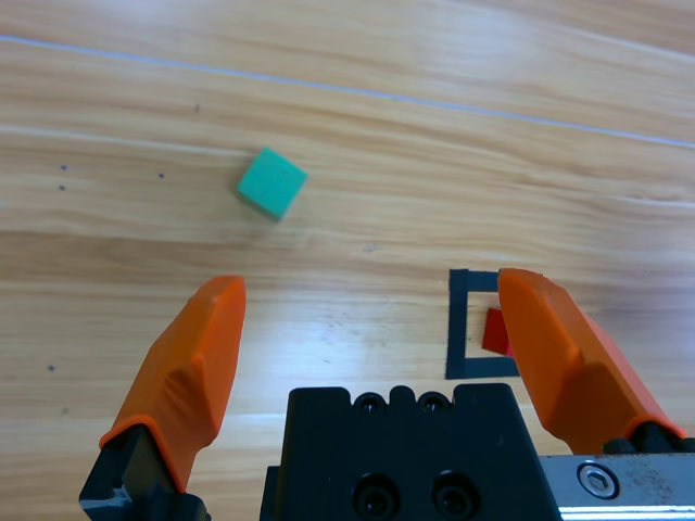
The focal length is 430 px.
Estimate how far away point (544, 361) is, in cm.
10.7
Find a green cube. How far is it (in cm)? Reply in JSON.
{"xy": [274, 181], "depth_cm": 32.2}
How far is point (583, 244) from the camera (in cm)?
43.8
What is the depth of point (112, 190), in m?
0.331
